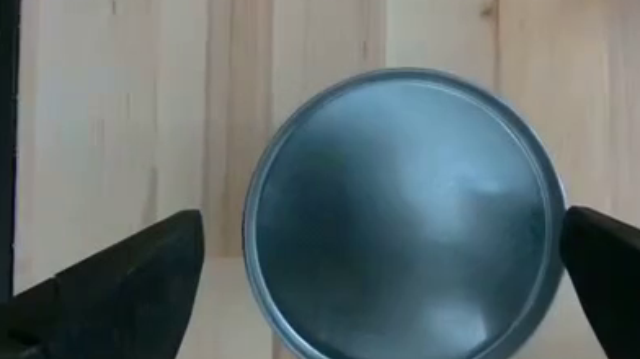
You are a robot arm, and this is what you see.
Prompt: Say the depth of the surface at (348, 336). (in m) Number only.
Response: 0.107

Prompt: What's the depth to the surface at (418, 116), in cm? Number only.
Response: 10.5

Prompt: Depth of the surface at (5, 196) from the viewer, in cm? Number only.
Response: 20.5

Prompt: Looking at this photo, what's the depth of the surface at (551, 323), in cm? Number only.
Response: 20.5

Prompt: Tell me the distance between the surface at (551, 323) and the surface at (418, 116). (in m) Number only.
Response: 0.139

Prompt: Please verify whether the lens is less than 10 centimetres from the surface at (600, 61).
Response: nope

